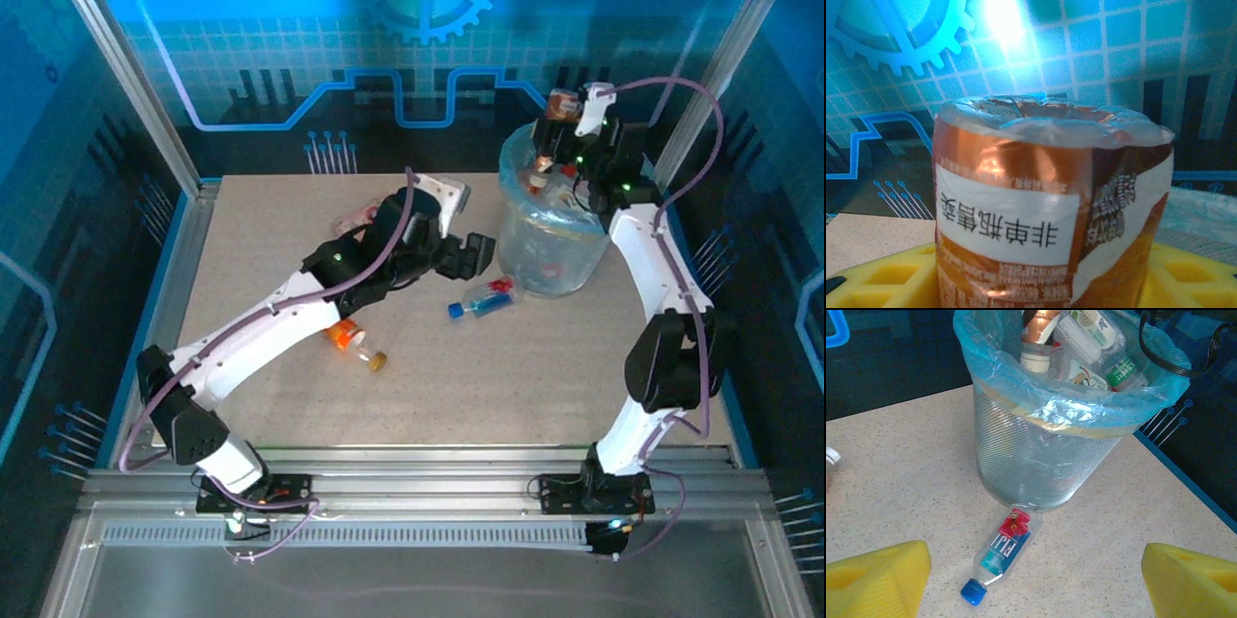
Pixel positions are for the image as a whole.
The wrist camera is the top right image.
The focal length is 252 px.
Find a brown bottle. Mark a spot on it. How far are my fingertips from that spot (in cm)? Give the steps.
Where the fingertips would meet: pixel (1036, 249), depth: about 9.3 cm
Brown bottle: pixel (1045, 212), depth: about 4.6 cm
Ahead = object depth - fingertip depth = 4.6 - 9.3 = -4.7 cm
Right of the fingertips: about 0.1 cm
Down from the fingertips: about -2.4 cm
Total distance = sqrt(ahead^2 + right^2 + down^2) = sqrt((-4.7)^2 + 0.1^2 + (-2.4)^2) = 5.3 cm
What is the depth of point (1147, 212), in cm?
5.7
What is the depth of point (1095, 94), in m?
0.30
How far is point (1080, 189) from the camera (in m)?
0.05
